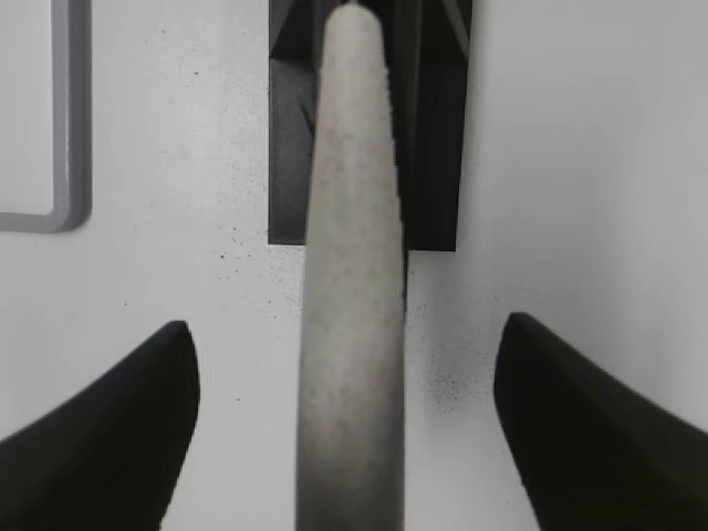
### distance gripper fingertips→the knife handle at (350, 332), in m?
0.035 m

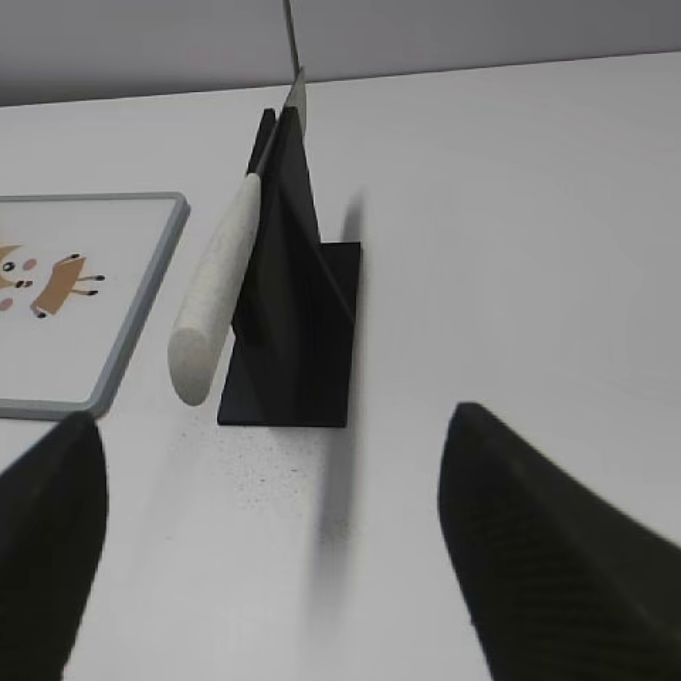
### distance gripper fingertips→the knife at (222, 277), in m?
0.177 m

